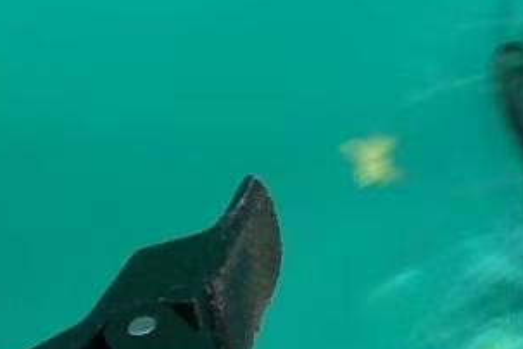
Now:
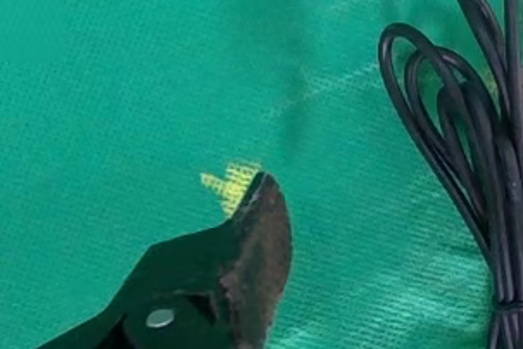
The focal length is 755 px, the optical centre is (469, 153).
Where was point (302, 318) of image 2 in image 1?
[403, 266]
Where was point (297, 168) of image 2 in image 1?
[419, 146]
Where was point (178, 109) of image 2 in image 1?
[334, 90]
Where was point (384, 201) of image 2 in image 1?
[482, 179]
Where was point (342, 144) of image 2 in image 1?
[455, 131]
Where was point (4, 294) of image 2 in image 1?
[189, 215]
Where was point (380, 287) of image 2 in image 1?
[471, 247]
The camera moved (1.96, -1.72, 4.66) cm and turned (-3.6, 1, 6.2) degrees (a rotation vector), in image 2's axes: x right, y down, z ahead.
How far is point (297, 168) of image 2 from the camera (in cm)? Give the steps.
In image 1: (419, 146)
Lens distortion: small
Corrected for the turn = (419, 146) rotated by (3.6, -1, -6.2) degrees = (403, 105)
Shift in x = 403 - 297 = 106 px
Pixels from centre = 403 - 469 = -66 px
Depth = (focal length * move right - pixels from centre * move ahead) / shift = (755 * 1.96 - (-66) * 4.66) / 106 = (1479.8 - (-307.56)) / 106 = 1787.36 / 106 = 16.9 cm
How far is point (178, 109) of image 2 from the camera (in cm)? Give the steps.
In image 1: (334, 90)
Lens distortion: small
Corrected for the turn = (334, 90) rotated by (3.6, -1, -6.2) degrees = (311, 58)
Shift in x = 311 - 178 = 133 px
Pixels from centre = 311 - 469 = -158 px
Depth = (focal length * move right - pixels from centre * move ahead) / shift = (755 * 1.96 - (-158) * 4.66) / 133 = (1479.8 - (-736.28)) / 133 = 2216.08 / 133 = 16.7 cm
